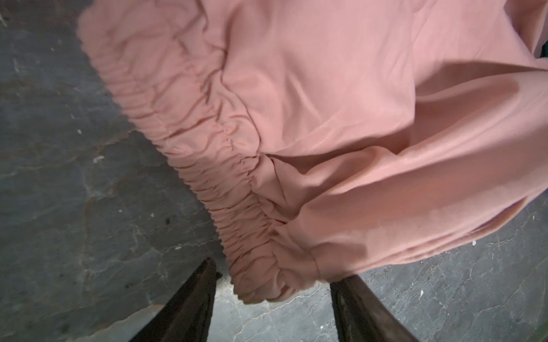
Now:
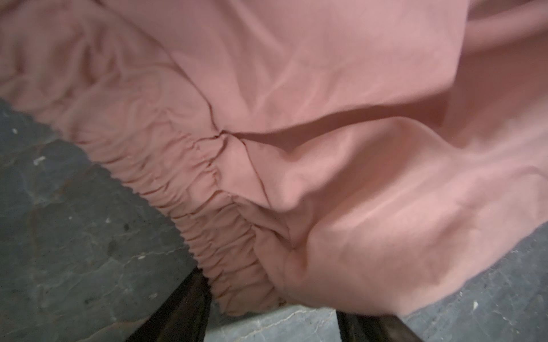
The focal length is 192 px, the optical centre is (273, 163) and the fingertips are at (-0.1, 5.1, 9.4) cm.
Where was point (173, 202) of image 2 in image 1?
[216, 198]
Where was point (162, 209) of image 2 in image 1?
[206, 202]
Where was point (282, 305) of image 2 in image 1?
[285, 290]
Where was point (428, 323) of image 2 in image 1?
[390, 306]
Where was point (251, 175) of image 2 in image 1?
[274, 182]
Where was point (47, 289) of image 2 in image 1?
[93, 274]
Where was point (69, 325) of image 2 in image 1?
[109, 307]
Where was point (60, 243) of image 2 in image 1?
[109, 232]
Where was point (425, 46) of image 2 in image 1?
[396, 114]
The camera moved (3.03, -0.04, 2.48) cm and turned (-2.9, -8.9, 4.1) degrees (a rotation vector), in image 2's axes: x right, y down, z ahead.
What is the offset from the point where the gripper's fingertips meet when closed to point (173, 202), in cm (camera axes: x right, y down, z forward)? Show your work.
In image 1: (216, 198)
Lens distortion: small
Corrected for the turn = (216, 198) rotated by (2.9, 8.9, -4.1) degrees = (250, 190)
Parallax in x = 250 - 173 = 77 px
Pixels from centre = 250 - 273 = -23 px
Depth = (focal length × move right - pixels from centre × move ahead) / parallax = (192 × 3.03 - (-23) × 2.48) / 77 = (581.76 - (-57.04)) / 77 = 638.8 / 77 = 8.3 cm
Right of the camera = (x - centre x) × depth / focal length = (173 - 273) × 8.3 / 192 = -4.3 cm
Down from the camera = (y - centre y) × depth / focal length = (202 - 163) × 8.3 / 192 = 1.7 cm
From the fingertips = (right, down, depth) - fingertips = (-4.3, 1.7, 8.3) - (-0.1, 5.1, 9.4) = (-4.2, -3.4, -1.1) cm
Between the fingers? no
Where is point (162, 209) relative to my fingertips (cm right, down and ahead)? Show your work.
In image 1: (206, 202)
Lens distortion: small
Corrected for the turn = (206, 202) rotated by (2.9, 8.9, -4.1) degrees = (241, 194)
Parallax in x = 241 - 162 = 79 px
Pixels from centre = 241 - 273 = -32 px
Depth = (focal length × move right - pixels from centre × move ahead) / parallax = (192 × 3.03 - (-32) × 2.48) / 79 = (581.76 - (-79.36)) / 79 = 661.12 / 79 = 8.4 cm
Right of the camera = (x - centre x) × depth / focal length = (162 - 273) × 8.4 / 192 = -4.9 cm
Down from the camera = (y - centre y) × depth / focal length = (209 - 163) × 8.4 / 192 = 2.0 cm
From the fingertips = (right, down, depth) - fingertips = (-4.9, 2.0, 8.4) - (-0.1, 5.1, 9.4) = (-4.8, -3.1, -1.0) cm
Between the fingers? no
